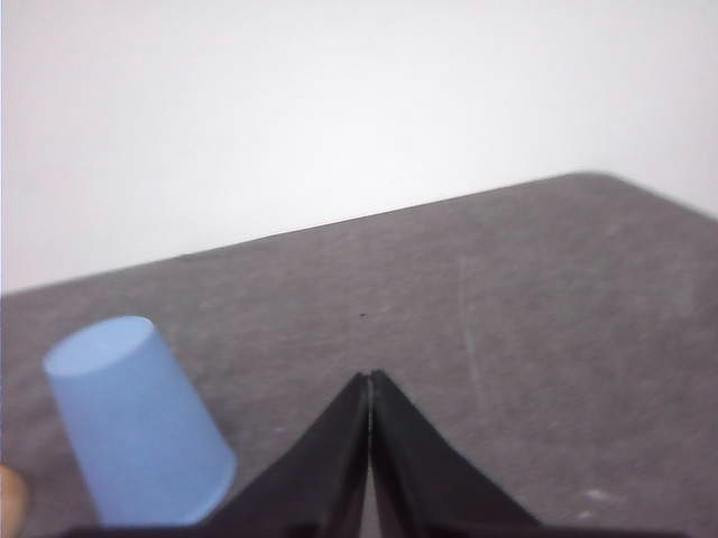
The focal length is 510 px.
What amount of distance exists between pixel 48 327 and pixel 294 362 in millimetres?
353

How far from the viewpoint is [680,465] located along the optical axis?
0.870ft

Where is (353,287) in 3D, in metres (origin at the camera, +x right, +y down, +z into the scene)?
(-0.016, 0.021, 0.532)

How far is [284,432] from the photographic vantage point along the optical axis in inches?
13.72

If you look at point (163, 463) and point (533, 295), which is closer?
point (163, 463)

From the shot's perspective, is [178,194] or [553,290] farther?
[178,194]

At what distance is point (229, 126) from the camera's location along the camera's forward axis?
67.1cm

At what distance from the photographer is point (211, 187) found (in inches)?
27.67

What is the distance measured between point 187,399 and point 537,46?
604 mm

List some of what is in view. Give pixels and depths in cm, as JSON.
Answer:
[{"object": "upside-down cup", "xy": [138, 428], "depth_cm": 27.0}]

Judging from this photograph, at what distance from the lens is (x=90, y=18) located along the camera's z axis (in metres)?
0.608

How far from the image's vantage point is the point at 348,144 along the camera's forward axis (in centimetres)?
69.4

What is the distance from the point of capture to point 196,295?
594mm

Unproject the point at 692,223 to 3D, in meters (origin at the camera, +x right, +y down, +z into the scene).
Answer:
(0.328, -0.045, 0.516)

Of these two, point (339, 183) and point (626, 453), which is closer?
point (626, 453)

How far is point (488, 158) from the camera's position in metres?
0.719

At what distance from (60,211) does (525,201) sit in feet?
2.068

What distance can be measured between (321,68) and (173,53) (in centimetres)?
18.2
